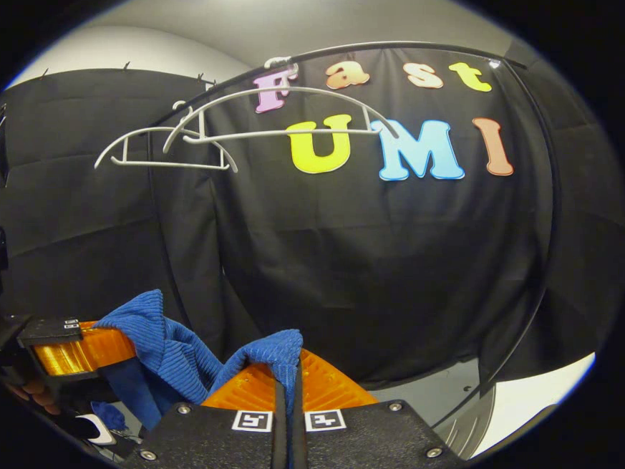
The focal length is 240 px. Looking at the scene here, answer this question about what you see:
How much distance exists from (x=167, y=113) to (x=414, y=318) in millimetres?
1658

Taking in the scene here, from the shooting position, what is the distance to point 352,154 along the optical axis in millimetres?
863

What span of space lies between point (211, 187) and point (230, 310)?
73.5 cm

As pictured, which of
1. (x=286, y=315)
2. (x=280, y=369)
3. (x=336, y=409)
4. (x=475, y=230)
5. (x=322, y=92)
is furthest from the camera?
(x=286, y=315)

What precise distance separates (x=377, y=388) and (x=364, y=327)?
1.457ft

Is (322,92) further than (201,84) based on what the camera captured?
No

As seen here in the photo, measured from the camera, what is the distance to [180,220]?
0.915 metres

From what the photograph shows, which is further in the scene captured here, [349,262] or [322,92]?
[349,262]

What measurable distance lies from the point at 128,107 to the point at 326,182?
1.073 m

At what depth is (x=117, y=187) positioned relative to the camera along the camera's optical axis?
653 millimetres

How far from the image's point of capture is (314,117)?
3.106 ft

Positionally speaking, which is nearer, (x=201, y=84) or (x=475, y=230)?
(x=475, y=230)

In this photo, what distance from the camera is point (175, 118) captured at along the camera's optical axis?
0.967 meters

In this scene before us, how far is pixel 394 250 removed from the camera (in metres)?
0.807

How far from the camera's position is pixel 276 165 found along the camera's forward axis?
3.266 feet

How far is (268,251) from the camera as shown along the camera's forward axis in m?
0.987

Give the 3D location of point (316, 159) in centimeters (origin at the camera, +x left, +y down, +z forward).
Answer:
(-2.1, -36.0, 92.7)

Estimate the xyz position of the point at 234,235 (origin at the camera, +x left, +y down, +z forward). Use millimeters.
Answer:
(377, 2, 1073)

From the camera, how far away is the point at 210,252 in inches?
40.52

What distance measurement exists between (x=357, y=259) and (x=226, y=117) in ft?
3.770

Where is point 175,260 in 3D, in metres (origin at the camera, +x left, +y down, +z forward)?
(0.591, 0.126, 0.862)

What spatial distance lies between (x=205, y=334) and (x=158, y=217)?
0.657m

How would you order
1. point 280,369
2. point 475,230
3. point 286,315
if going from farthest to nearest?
point 286,315, point 475,230, point 280,369
